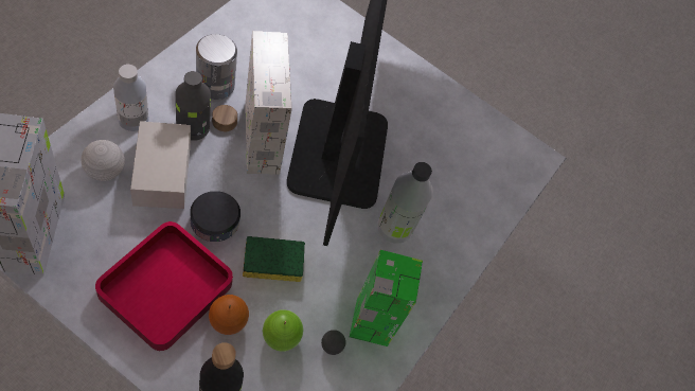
Operator: Which of the box located at (386, 298) and the spot at pixel (289, 250) is the camera farther from?
[1] the box located at (386, 298)
[2] the spot at pixel (289, 250)
Robot: [2] the spot at pixel (289, 250)
Operator: Which of the spot at pixel (4, 303) and the spot at pixel (160, 236) is the camera farther from?
[1] the spot at pixel (160, 236)
[2] the spot at pixel (4, 303)
Robot: [2] the spot at pixel (4, 303)
Operator: Which of the spot at pixel (473, 250) and the spot at pixel (357, 60) is the camera farther from?
[1] the spot at pixel (357, 60)
[2] the spot at pixel (473, 250)
Robot: [2] the spot at pixel (473, 250)
Operator: Find out if the sponge located at (273, 259) is farther than 0.7 m from the camera
[1] No
[2] Yes
Robot: [2] Yes
Operator: Tell me the distance between the box located at (386, 298) and the sponge located at (273, 259).
[1] 0.17 m
[2] 0.55 m
[3] 0.37 m
[4] 0.25 m
Robot: [4] 0.25 m
Operator: Along the viewing direction, how far away is the spot at pixel (334, 365)?
[1] 1.25 m
[2] 0.78 m
Robot: [1] 1.25 m
Operator: distance camera the spot at pixel (328, 338)
[1] 2.02 m
[2] 1.23 m
Robot: [2] 1.23 m
